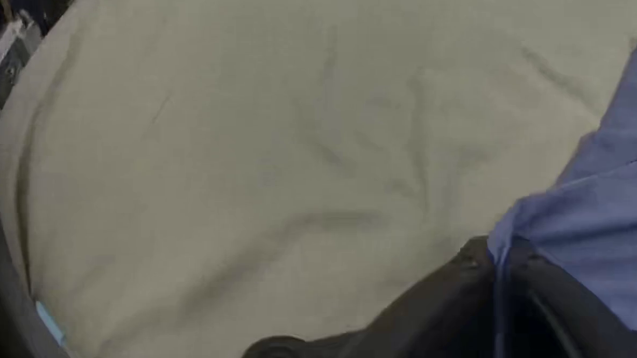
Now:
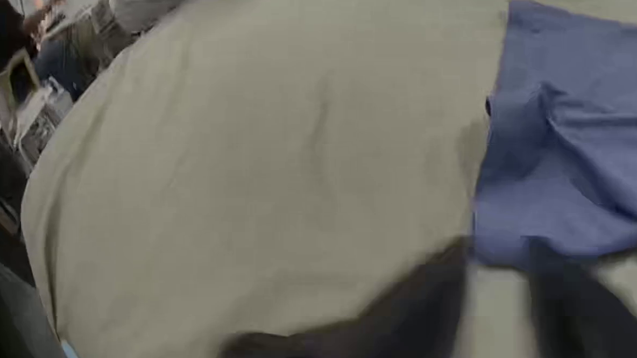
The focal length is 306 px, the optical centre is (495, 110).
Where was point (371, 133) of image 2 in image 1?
[380, 70]
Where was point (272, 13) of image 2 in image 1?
out of view
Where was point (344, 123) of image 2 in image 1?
[352, 58]
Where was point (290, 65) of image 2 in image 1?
out of view
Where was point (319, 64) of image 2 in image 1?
out of view
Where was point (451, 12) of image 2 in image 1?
out of view
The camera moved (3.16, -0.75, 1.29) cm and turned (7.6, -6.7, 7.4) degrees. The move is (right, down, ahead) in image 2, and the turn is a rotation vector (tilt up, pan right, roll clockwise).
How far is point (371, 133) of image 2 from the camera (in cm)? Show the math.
Same point in image 1: (380, 70)
Lens distortion: too large to triangulate
Estimated depth ≈ 22.1 cm
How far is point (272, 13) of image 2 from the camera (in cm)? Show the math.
Same point in image 1: out of view, so can't triangulate
Estimated depth ≈ 38.2 cm
